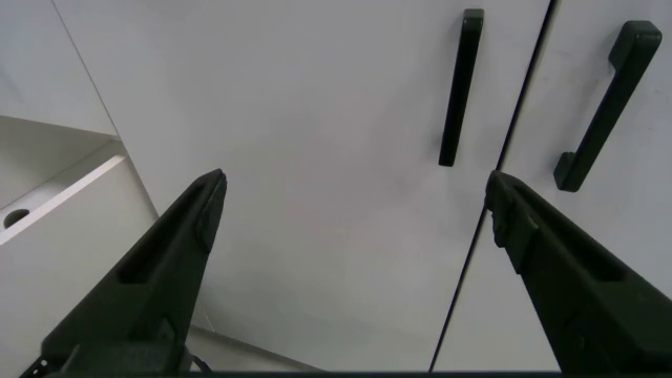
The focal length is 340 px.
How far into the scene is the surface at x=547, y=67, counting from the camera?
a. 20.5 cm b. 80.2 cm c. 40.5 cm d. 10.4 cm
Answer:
a.
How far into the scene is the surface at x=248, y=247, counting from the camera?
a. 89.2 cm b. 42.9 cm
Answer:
b.
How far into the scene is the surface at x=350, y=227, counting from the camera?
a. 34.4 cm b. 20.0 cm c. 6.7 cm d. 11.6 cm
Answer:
a.
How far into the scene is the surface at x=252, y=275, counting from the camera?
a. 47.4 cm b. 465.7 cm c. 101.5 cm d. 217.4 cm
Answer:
a.
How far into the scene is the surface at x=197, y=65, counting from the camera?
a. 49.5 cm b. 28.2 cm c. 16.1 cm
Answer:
b.
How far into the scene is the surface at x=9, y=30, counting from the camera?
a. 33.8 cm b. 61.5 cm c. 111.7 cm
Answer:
a.
